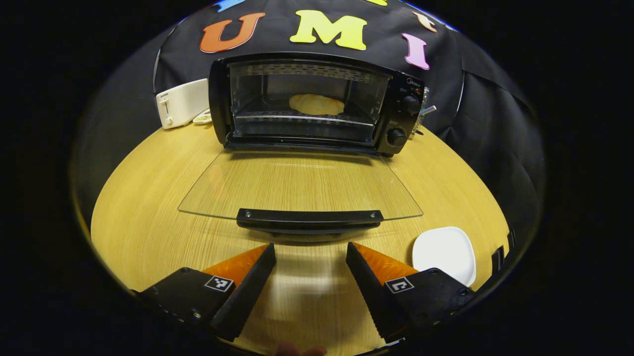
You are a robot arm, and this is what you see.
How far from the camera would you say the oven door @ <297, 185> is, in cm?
20.4 cm.
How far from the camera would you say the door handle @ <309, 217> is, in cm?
13.2 cm.
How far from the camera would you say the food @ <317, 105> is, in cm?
23.5 cm.
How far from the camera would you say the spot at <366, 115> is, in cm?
24.6 cm.
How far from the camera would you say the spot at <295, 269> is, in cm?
12.4 cm.
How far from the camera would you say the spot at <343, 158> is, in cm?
26.1 cm.
